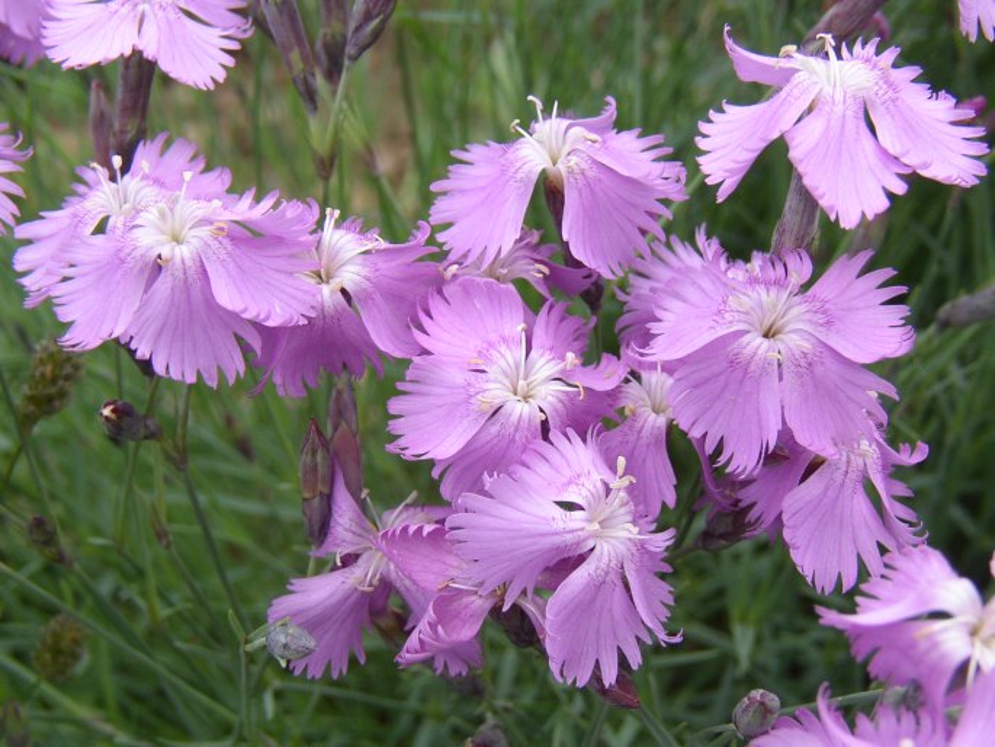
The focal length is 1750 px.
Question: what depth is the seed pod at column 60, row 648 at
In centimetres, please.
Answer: 25.0 centimetres

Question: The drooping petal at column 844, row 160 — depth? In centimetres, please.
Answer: 19.4 centimetres

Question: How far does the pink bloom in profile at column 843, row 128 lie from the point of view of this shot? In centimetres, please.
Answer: 19.6 centimetres

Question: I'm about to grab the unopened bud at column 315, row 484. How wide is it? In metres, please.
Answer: 0.003 metres

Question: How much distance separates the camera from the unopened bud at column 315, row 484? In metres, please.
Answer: 0.210 metres

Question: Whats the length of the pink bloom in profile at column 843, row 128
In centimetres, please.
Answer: 3.2 centimetres

